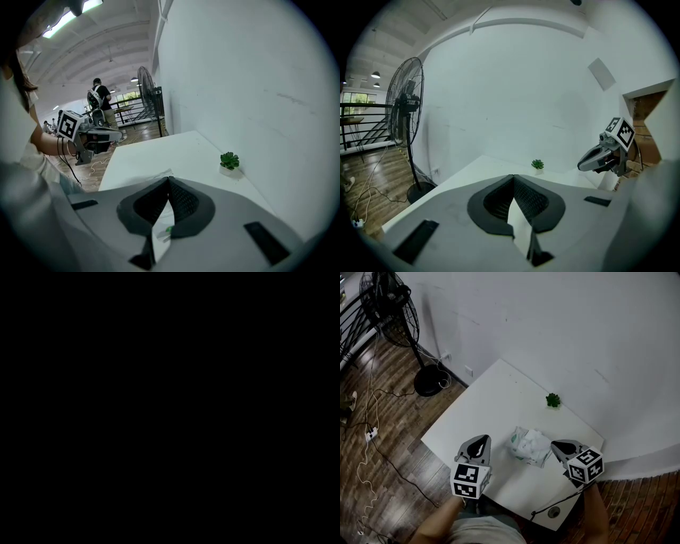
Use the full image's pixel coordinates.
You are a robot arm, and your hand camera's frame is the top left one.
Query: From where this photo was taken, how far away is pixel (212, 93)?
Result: That's 0.35 m.
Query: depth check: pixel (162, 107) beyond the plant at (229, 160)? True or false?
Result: true
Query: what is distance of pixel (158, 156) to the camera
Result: About 0.39 m.
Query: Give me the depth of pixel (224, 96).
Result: Close to 0.28 m.
